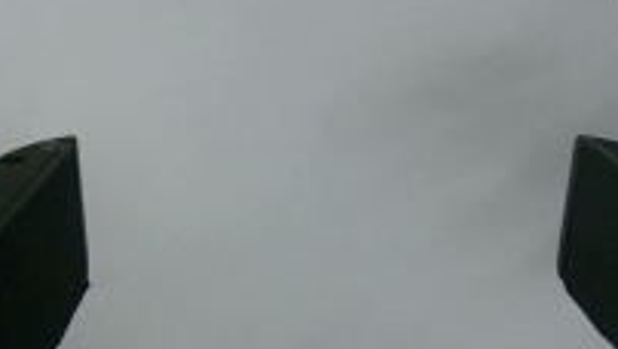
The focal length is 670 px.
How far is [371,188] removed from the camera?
0.289 m

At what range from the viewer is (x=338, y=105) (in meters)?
0.331

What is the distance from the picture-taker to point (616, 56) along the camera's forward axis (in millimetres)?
407

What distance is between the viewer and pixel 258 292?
0.240 m

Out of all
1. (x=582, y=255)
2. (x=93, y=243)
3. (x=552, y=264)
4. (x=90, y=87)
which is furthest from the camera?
(x=90, y=87)

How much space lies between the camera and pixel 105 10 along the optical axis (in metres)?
0.363

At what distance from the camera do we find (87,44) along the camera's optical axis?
33.7 cm

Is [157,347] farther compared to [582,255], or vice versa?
[157,347]

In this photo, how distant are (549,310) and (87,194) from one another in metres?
0.182

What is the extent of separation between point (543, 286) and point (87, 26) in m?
0.259

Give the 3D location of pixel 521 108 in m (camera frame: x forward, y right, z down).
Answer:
(0.351, 0.110, -0.035)

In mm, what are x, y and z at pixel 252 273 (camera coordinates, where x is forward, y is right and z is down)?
(245, -21, 36)

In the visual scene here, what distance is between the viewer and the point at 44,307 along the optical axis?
0.082 meters

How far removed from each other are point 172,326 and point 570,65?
0.928 ft

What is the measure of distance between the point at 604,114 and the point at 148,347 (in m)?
0.267

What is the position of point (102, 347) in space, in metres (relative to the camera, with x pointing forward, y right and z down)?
(0.214, -0.067, 0.055)

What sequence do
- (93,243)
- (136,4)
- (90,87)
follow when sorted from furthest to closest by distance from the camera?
(136,4) → (90,87) → (93,243)

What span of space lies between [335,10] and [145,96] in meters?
0.142

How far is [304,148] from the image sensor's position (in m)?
0.302

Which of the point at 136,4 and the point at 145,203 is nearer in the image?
the point at 145,203

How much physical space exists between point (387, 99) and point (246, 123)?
77mm

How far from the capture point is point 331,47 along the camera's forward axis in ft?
1.216

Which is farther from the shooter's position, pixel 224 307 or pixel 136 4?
pixel 136 4
